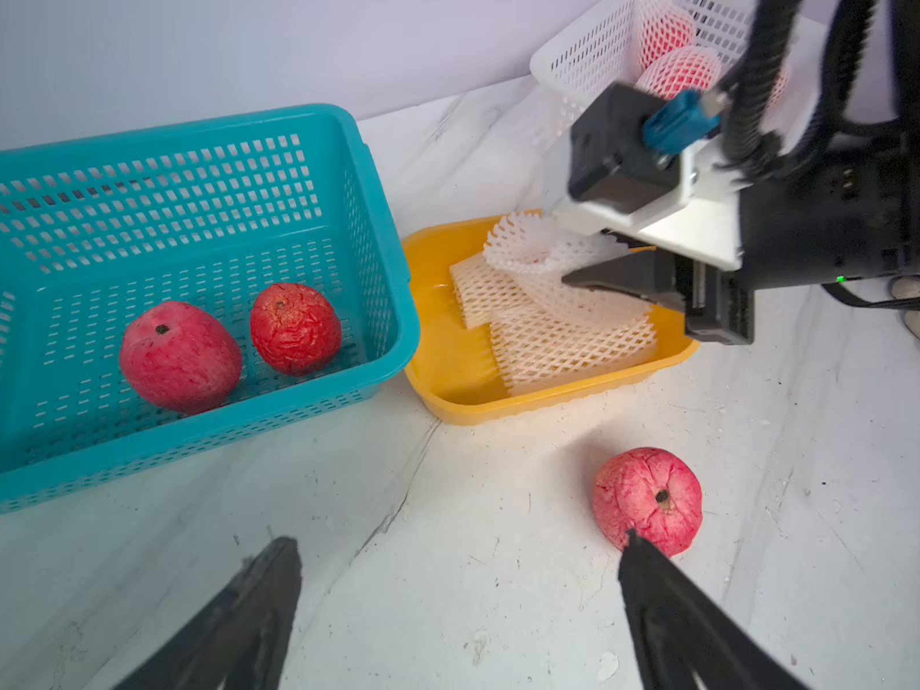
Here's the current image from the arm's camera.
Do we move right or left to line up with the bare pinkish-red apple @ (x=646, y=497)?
right

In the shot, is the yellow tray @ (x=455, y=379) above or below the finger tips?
above

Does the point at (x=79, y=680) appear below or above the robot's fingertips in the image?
below

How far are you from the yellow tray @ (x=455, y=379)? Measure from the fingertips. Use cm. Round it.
25

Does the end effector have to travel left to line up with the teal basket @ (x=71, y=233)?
yes

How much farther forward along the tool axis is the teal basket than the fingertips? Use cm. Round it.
28

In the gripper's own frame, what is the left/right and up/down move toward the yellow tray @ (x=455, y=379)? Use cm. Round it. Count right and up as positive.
(-1, -9)

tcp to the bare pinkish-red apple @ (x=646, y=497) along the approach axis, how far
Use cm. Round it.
12

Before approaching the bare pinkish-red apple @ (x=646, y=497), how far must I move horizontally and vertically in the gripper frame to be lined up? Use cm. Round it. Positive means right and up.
(11, -11)

